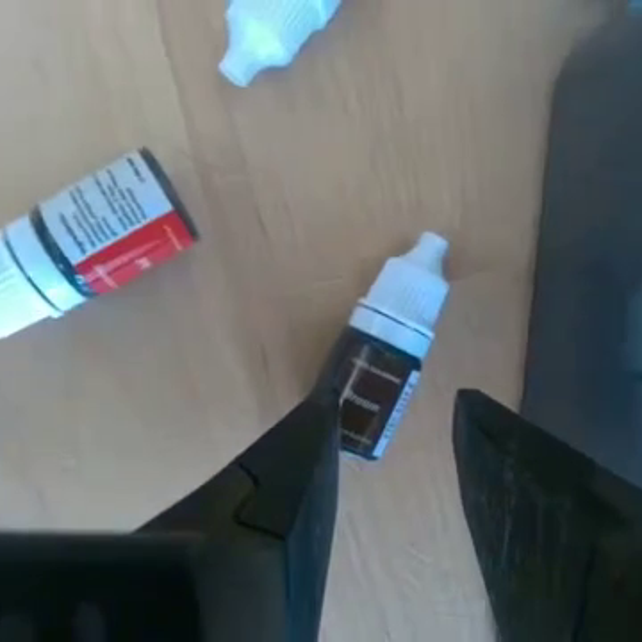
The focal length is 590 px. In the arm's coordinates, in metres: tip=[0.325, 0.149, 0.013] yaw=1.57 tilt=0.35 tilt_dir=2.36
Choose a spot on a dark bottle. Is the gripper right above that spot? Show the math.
Dark bottle: pixel (371, 371)
Where the gripper would land: (384, 408)
Offset right in the image: about -0.002 m
Offset up in the image: about 0.007 m
Image right, in the arm's axes = (cos(yaw), sin(yaw)) = (cos(1.57), sin(1.57)) = (0.001, 1.000)
Image up, in the arm's axes = (-sin(yaw), cos(yaw)) = (-1.000, 0.001)
Move = offset right * image right + offset up * image up = -0.002 * (0.001, 1.000) + 0.007 * (-1.000, 0.001) = (-0.007, -0.002) m
New position = tip + move = (0.325, 0.149) + (-0.007, -0.002) = (0.318, 0.147) m
Distance to move = sqrt((-0.007)^2 + (-0.002)^2) = 0.007 m
Lined up (within 0.02 m)? 0.007 < 0.02, so yes
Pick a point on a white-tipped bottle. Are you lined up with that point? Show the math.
White-tipped bottle: pixel (277, 34)
Where the gripper would land: (384, 408)
Offset right in the image: about -0.020 m
Offset up in the image: about 0.070 m
Image right, in the arm's axes = (cos(yaw), sin(yaw)) = (cos(1.57), sin(1.57)) = (0.001, 1.000)
Image up, in the arm's axes = (-sin(yaw), cos(yaw)) = (-1.000, 0.001)
Move = offset right * image right + offset up * image up = -0.020 * (0.001, 1.000) + 0.070 * (-1.000, 0.001) = (-0.070, -0.020) m
New position = tip + move = (0.325, 0.149) + (-0.070, -0.020) = (0.255, 0.129) m
Distance to move = sqrt((-0.070)^2 + (-0.020)^2) = 0.073 m
Lined up (within 0.02 m)? 0.073 >= 0.02, so no
